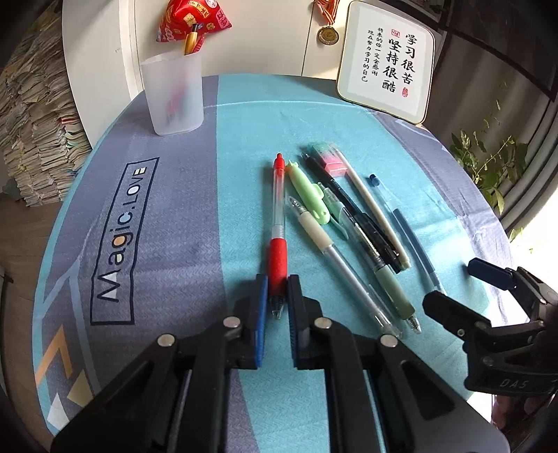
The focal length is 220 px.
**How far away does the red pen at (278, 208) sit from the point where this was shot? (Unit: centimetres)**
That's 15.8 cm.

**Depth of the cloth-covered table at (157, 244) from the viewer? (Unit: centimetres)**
Roughly 13.2 cm from the viewpoint.

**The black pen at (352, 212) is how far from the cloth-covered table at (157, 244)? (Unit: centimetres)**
Roughly 14.9 cm.

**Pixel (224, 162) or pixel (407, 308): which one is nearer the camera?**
Looks like pixel (407, 308).

